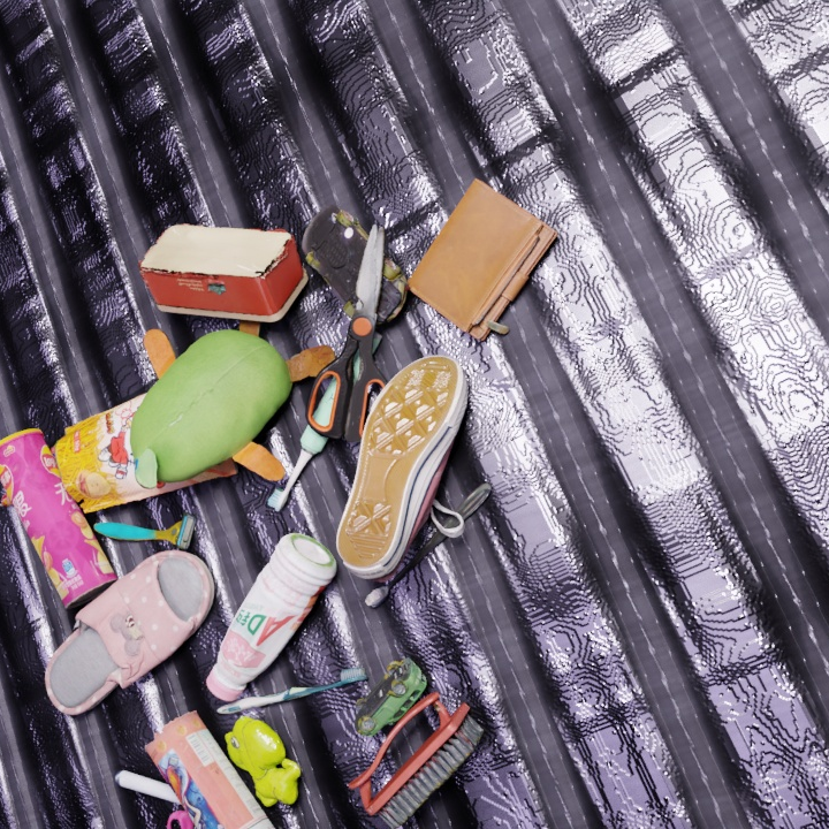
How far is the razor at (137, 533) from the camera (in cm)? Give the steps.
Opposite edges: (95, 531), (195, 521)
Physical size across the view ≈ 11.7 cm
Apparent size = √((195 − 95)² + (531 − 521)²) = 100 px
Focal length ≈ 1060 px
Depth = focal length × physical size ÷ apparent size = 1060 × 11.7 ÷ 100 = 124.0 cm
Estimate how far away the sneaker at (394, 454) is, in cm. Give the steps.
Opposite edges: (438, 355), (359, 578)
Physical size across the view ≈ 23.4 cm
Apparent size = √((438 − 359)² + (578 − 355)²) = 237 px
Depth = focal length × physical size ÷ apparent size = 1060 × 23.4 ÷ 237 = 104.7 cm
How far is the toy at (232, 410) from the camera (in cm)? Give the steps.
Opposite edges: (149, 355), (332, 355)
Physical size across the view ≈ 19.7 cm
Apparent size = 332 − 149 = 183 px
Depth = focal length × physical size ÷ apparent size = 1060 × 19.7 ÷ 183 = 114.1 cm
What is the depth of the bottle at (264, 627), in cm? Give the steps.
Opposite edges: (318, 540), (214, 696)
Physical size across the view ≈ 20.0 cm
Apparent size = √((318 − 214)² + (696 − 540)²) = 187 px
Depth = focal length × physical size ÷ apparent size = 1060 × 20.0 ÷ 187 = 113.4 cm
